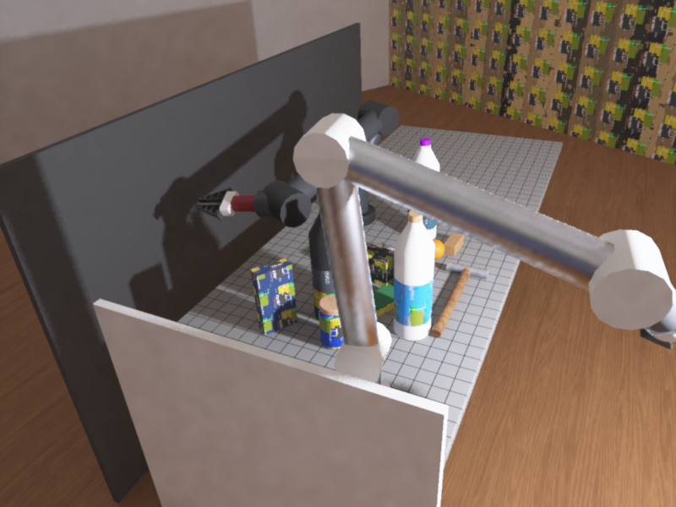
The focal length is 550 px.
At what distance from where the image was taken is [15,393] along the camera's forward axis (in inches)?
80.37

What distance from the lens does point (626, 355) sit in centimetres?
206.9

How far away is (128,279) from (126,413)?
407 mm

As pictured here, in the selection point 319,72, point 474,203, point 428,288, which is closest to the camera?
point 474,203

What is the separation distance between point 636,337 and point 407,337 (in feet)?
4.39

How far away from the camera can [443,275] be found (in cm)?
150.9

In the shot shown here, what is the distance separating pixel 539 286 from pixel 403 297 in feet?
4.78

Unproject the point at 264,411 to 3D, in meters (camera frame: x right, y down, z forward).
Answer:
(-0.141, 0.306, 1.058)

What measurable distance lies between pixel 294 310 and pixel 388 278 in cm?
28.3

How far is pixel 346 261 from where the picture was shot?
2.973 ft

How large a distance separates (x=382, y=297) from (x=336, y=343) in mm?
204

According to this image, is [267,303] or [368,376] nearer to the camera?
[368,376]

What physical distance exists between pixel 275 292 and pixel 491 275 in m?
0.61

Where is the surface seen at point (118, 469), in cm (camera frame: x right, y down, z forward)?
(-64.1, 63.1, 159.9)

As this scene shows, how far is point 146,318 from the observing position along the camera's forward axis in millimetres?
1092

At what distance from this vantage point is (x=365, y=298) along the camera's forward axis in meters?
0.95

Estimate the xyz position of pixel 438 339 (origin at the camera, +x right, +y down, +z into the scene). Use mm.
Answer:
(237, 201, 1284)

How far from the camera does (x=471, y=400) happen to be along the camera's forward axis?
1.91m

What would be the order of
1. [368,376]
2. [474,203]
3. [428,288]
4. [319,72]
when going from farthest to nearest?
[319,72], [428,288], [368,376], [474,203]

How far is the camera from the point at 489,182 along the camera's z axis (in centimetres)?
202.4

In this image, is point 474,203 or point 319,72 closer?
point 474,203

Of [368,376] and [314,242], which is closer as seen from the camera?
[368,376]

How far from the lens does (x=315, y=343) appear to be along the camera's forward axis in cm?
129.1
